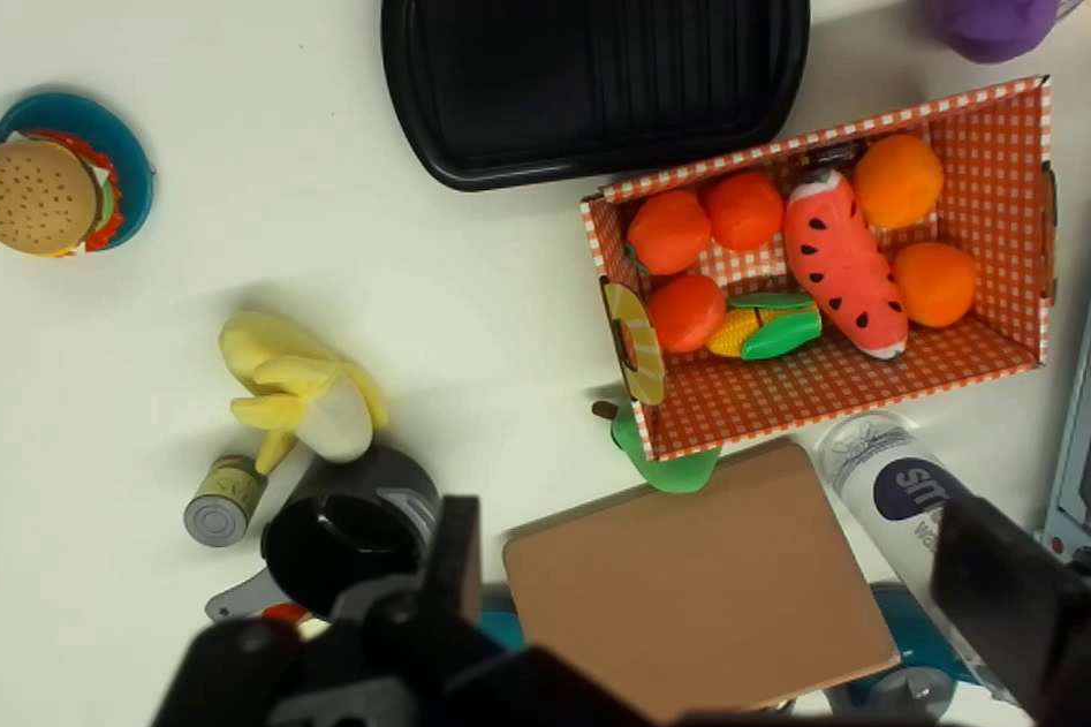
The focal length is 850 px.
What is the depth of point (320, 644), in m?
0.115
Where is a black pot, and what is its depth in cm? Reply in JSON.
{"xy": [351, 523], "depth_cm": 65.6}
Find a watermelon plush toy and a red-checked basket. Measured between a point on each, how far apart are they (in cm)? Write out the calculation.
Watermelon plush toy: at (843, 265), depth ≈ 54.9 cm
Red-checked basket: at (813, 387), depth ≈ 56.9 cm
Gap in the image plane ≈ 8.0 cm
Depth gap = 56.9 - 54.9 = 2.0 cm
Straight-line distance = √(gap in the image plane² + depth gap²) = √(8.0² + 2.0²) = 8.2 cm
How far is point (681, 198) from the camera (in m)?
0.545
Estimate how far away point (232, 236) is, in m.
0.573
